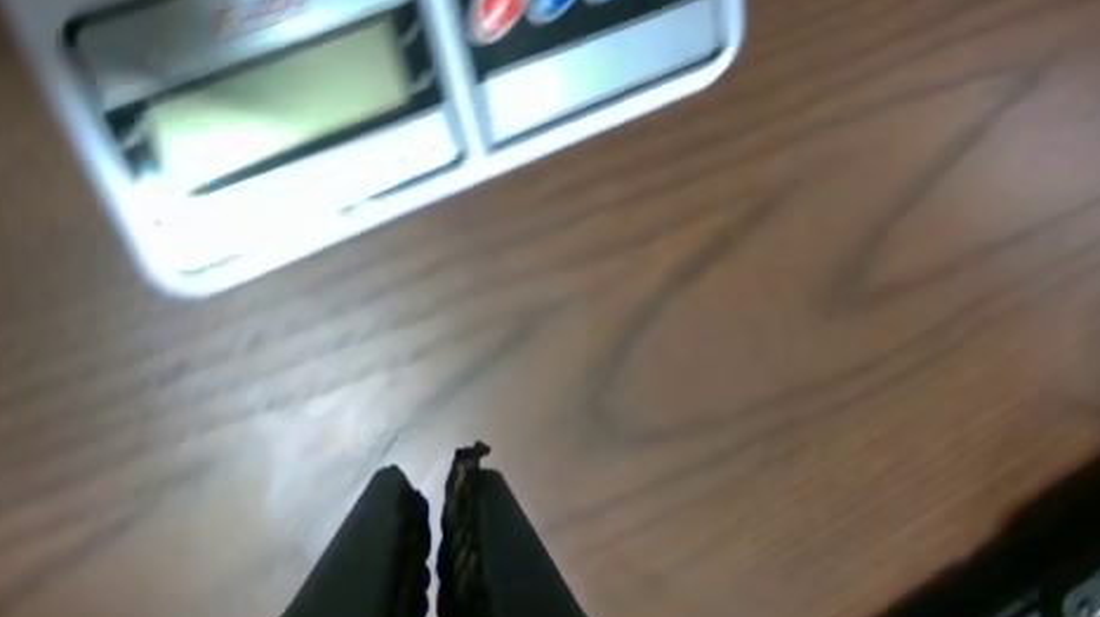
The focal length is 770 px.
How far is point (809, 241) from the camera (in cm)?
23.9
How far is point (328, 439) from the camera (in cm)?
20.1
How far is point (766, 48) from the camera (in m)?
0.213
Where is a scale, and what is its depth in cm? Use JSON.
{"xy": [338, 10], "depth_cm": 15.1}
